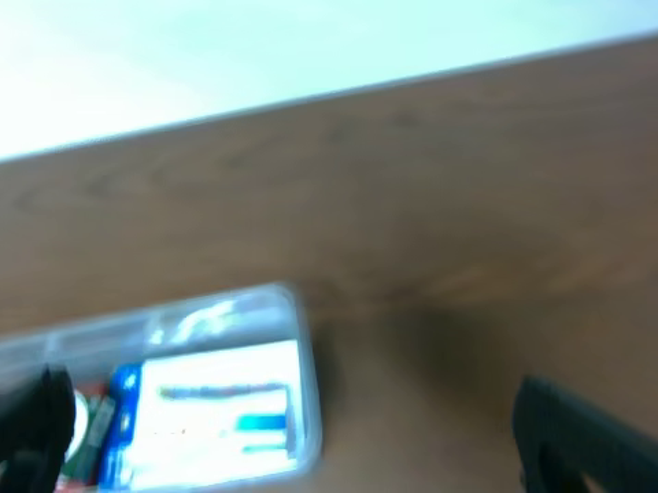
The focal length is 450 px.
Question: Which of the surface at 629,440 and the surface at 357,455 is at the front, depth-wise? Reply in plain English.
Answer: That would be the surface at 629,440.

Question: Which has the larger depth value, the surface at 631,434 or the surface at 104,333? Reply in plain English.
Answer: It's the surface at 104,333.

Question: the camera and the surface at 252,67 less than 100 cm apart? (Y/N)
Answer: Y.

Question: Is the surface at 417,162 more in the foreground than the surface at 207,393? (Y/N)
Answer: N.

Question: From the surface at 417,162, how far is the surface at 629,440? No need to be exact. Reply in plain English.
Answer: ~48 cm

